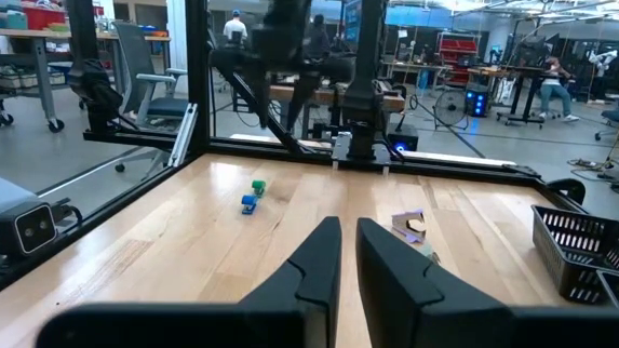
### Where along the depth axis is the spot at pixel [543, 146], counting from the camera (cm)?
382.3

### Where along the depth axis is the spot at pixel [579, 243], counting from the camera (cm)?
47.3

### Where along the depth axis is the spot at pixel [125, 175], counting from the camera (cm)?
256.1

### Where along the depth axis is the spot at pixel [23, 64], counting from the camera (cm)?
320.5

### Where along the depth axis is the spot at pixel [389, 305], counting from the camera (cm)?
7.5

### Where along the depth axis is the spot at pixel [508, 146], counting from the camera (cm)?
370.7

